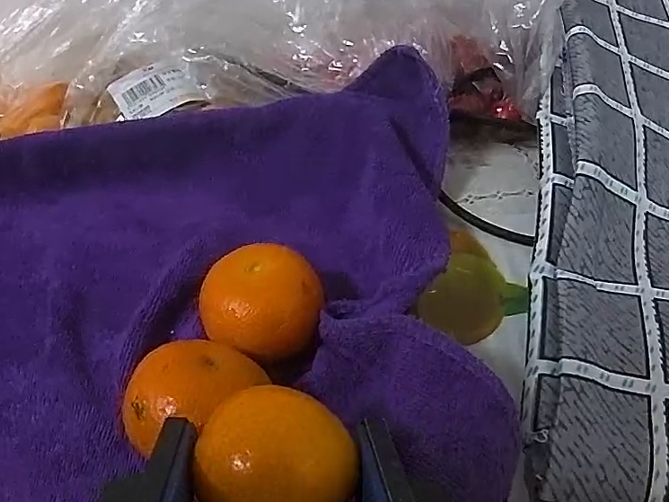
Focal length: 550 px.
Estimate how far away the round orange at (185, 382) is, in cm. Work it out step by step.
Real size ≈ 3.6 cm
Edges: (123, 425), (234, 350)
Size in pixels = √((234 − 123)² + (425 − 350)²) = 134 px
Distance = focal length × real size ÷ size in pixels = 550 × 3.6 ÷ 134 = 14.8 cm
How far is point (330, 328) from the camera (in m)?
0.162
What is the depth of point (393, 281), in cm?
15.8
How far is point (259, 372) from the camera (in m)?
0.146
